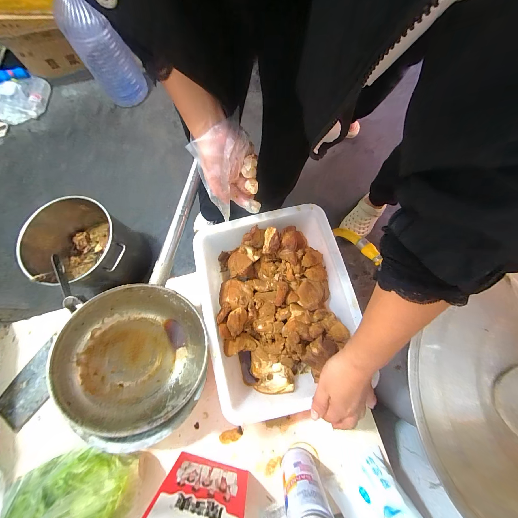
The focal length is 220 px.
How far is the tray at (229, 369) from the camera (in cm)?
40.1
